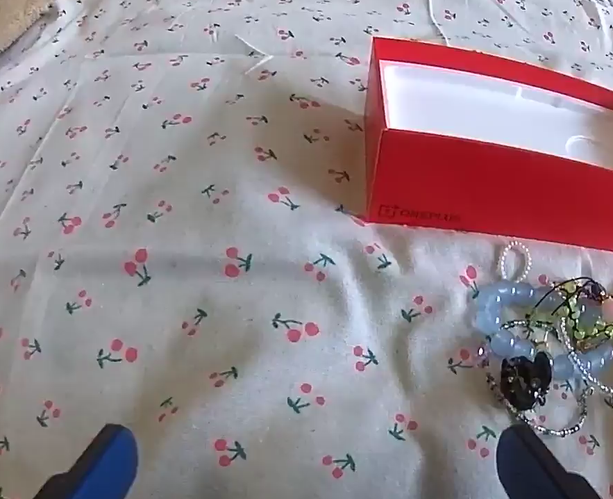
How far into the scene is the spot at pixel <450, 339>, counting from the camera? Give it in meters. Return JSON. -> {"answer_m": 0.175}
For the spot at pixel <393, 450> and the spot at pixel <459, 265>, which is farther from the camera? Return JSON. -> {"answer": "spot at pixel <459, 265>"}
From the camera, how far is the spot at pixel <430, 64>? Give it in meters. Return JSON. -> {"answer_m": 0.227}
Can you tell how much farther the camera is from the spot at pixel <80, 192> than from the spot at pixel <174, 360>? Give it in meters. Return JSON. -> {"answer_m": 0.059}
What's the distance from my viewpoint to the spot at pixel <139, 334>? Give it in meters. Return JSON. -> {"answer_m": 0.172}
